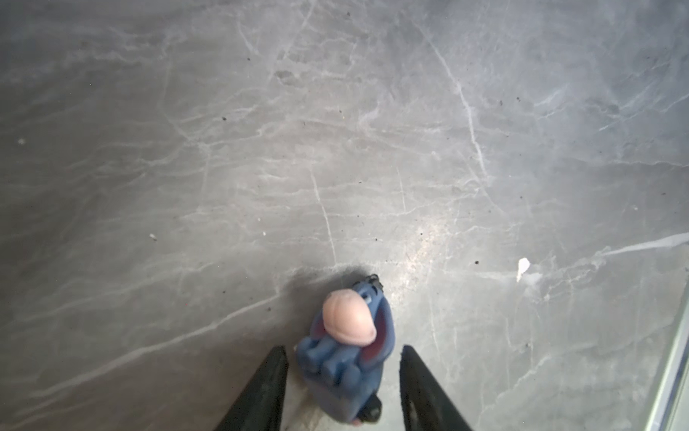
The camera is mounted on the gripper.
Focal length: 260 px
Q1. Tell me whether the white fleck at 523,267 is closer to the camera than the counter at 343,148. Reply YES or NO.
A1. NO

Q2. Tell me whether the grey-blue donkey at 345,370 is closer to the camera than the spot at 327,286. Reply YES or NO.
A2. YES

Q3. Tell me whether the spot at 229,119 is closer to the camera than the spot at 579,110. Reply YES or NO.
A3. YES

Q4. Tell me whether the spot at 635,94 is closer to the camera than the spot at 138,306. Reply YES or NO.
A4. NO

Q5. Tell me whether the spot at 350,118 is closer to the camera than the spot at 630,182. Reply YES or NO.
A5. YES

